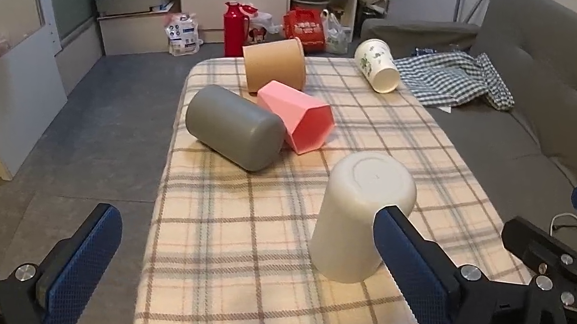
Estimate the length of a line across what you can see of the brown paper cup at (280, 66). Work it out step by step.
True size ≈ 8.9 cm
Endpoints: (244, 70), (305, 64)
Apparent size = √((305 − 244)² + (70 − 64)²) = 61 px
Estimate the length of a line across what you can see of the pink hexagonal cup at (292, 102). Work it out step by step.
True size ≈ 10.5 cm
Endpoints: (275, 80), (323, 143)
Apparent size = √((323 − 275)² + (143 − 80)²) = 79 px
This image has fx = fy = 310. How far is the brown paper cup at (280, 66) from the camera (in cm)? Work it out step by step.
Distance from the camera = focal length × true size / apparent size = 310 × 8.9 / 61 = 45.2 cm
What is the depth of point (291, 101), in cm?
36.5
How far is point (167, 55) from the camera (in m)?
1.892
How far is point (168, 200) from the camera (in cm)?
31.2
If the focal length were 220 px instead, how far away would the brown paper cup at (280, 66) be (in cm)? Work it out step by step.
Distance from the camera = focal length × true size / apparent size = 220 × 8.9 / 61 = 32.1 cm
